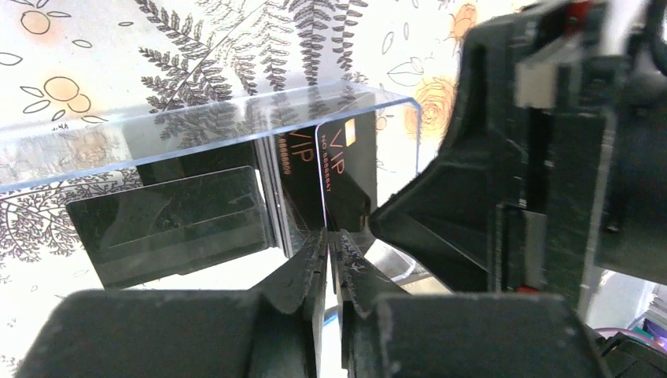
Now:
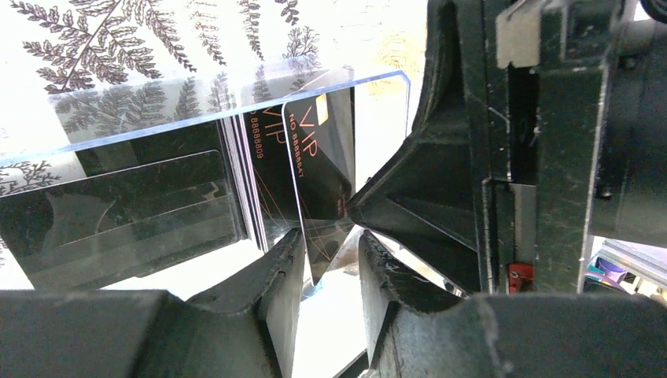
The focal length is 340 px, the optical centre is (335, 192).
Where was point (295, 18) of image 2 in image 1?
[348, 65]
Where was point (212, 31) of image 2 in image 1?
[280, 73]
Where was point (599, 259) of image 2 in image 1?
[647, 321]
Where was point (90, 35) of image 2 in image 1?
[188, 73]
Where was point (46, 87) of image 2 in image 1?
[150, 111]
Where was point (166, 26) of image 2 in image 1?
[245, 68]
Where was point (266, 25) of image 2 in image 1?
[323, 70]
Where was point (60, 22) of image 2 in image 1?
[169, 63]
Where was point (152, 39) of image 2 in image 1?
[232, 78]
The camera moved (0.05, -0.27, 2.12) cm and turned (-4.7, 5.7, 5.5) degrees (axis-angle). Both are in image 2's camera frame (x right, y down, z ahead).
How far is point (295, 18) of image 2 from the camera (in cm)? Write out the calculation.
Same point in image 1: (348, 65)
Lens distortion: small
Corrected for the turn = (348, 65) rotated by (4.7, -5.7, -5.5) degrees = (300, 33)
Shift in y = 33 − 18 = 15 px
Pixels from centre = 33 − 192 = -159 px
Depth = (focal length × move down − pixels from centre × move ahead) / shift = (340 × (-0.27) − (-159) × 2.12) / 15 = (-91.8 − (-337.08)) / 15 = 245.28 / 15 = 16.4 cm
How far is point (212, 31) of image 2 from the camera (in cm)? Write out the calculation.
Same point in image 1: (280, 73)
Lens distortion: small
Corrected for the turn = (280, 73) rotated by (4.7, -5.7, -5.5) degrees = (229, 45)
Shift in x = 229 − 212 = 17 px
Pixels from centre = 229 − 335 = -106 px
Depth = (focal length × move right − pixels from centre × move ahead) / shift = (340 × 0.05 − (-106) × 2.12) / 17 = (17 − (-224.72)) / 17 = 241.72 / 17 = 14.2 cm
